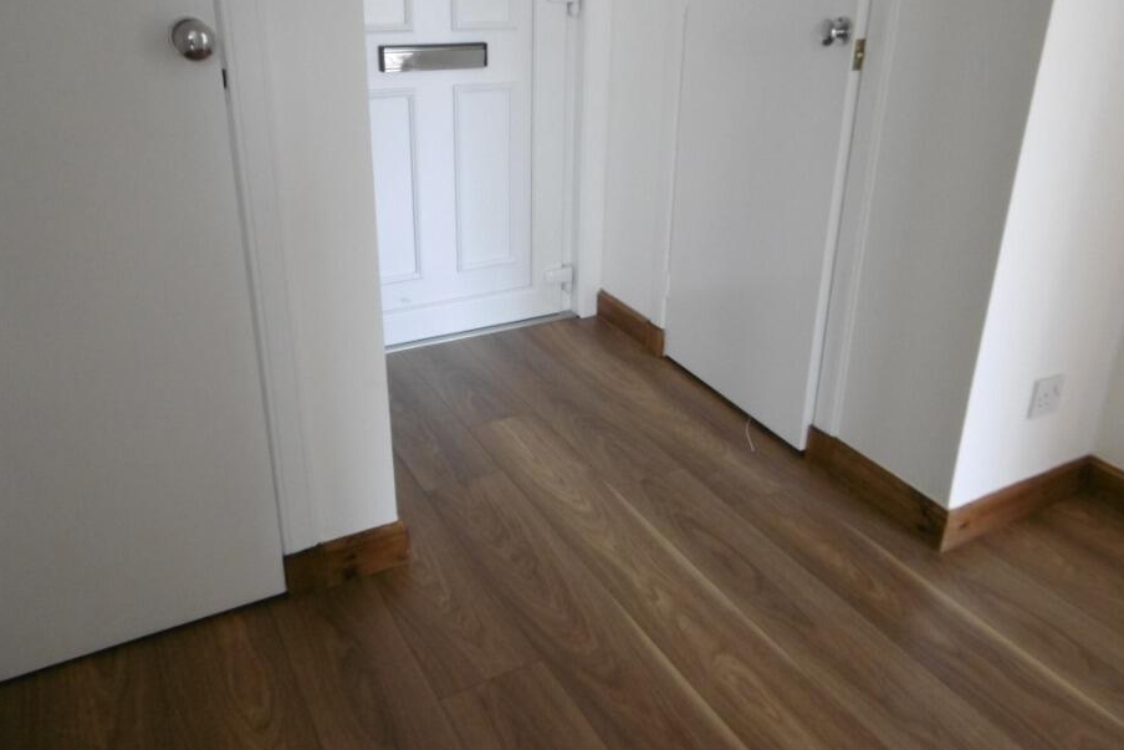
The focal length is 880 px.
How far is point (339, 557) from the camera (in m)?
1.685
